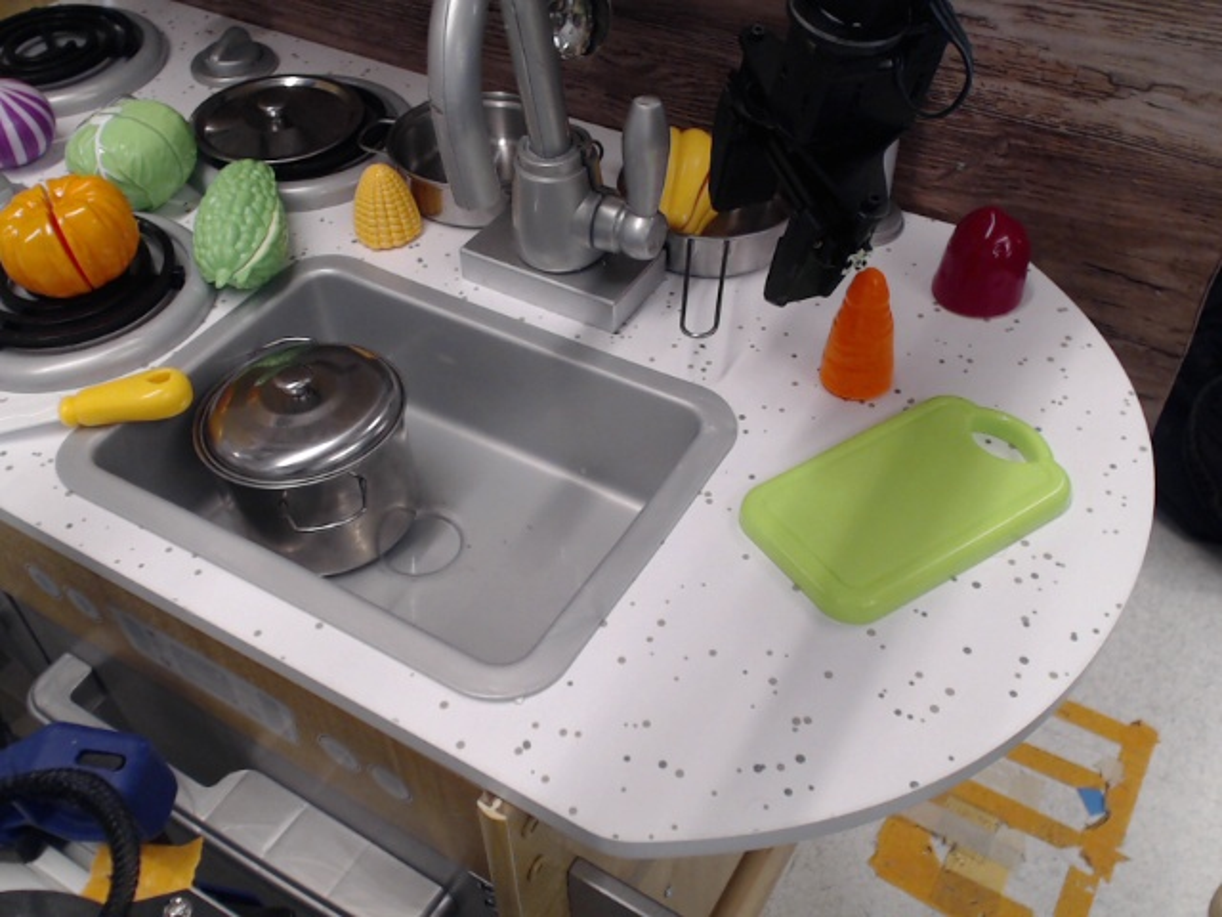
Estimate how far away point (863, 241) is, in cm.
40.5
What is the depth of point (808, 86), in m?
0.39
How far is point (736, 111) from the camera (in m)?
0.43
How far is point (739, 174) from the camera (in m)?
0.46
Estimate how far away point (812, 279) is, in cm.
43.9
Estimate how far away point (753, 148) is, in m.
0.46
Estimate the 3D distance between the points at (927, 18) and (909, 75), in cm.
1.9
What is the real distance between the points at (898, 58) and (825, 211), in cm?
5.4
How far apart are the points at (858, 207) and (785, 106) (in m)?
0.05
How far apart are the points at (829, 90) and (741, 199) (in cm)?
9.6
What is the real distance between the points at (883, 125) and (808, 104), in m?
0.03
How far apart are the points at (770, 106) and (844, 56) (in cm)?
4.4
